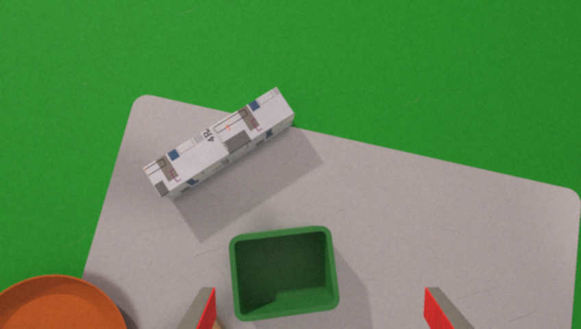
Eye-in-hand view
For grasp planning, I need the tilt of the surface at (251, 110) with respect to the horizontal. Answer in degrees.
Roughly 0 deg
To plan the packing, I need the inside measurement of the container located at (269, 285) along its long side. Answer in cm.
Roughly 7.4 cm
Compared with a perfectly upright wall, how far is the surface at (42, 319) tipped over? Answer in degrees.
Roughly 90 deg
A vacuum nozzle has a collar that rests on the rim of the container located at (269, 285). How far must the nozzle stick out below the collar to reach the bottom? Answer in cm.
Roughly 4.2 cm
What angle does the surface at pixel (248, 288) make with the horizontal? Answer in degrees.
Roughly 0 deg
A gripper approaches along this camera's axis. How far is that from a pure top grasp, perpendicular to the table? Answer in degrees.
Roughly 10 deg
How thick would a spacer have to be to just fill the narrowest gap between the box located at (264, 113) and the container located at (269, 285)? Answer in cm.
Roughly 6.0 cm
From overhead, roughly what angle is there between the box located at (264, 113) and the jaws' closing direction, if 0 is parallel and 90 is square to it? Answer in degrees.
Roughly 33 deg
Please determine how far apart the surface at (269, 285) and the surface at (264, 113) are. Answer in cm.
Roughly 15.2 cm
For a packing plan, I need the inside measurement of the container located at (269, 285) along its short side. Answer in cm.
Roughly 5.7 cm
